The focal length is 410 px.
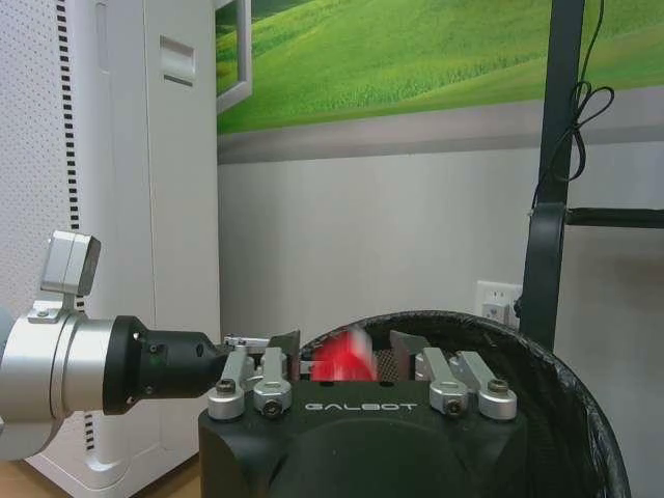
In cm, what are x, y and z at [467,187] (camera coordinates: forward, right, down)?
(80.8, 27.9, -12.8)

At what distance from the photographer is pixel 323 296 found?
40.51 inches

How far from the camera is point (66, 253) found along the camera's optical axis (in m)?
0.275

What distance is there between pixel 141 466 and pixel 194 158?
1.925ft

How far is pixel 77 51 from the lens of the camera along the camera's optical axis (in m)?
0.601

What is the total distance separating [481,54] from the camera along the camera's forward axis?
76.6 cm

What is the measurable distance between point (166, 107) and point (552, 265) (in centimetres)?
67.2

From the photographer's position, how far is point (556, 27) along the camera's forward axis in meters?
0.578

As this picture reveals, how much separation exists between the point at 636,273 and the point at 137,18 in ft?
3.051

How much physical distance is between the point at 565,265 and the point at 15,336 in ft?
2.579

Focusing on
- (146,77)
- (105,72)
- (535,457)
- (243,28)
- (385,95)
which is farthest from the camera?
(243,28)

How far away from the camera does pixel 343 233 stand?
976 mm

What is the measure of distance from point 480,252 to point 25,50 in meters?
0.875

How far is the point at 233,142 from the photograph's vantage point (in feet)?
3.716

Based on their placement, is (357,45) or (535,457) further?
(357,45)

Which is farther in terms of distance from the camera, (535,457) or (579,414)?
(535,457)

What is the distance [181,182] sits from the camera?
76.9 centimetres

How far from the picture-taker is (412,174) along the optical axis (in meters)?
0.868

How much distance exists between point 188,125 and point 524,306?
65.5 cm

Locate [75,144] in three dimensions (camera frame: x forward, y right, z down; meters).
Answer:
(0.620, -0.387, -0.164)

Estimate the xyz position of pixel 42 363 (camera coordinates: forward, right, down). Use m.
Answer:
(0.246, -0.174, 0.069)

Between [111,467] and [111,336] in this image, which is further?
[111,467]

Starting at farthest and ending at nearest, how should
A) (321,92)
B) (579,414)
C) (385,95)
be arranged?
(321,92)
(385,95)
(579,414)
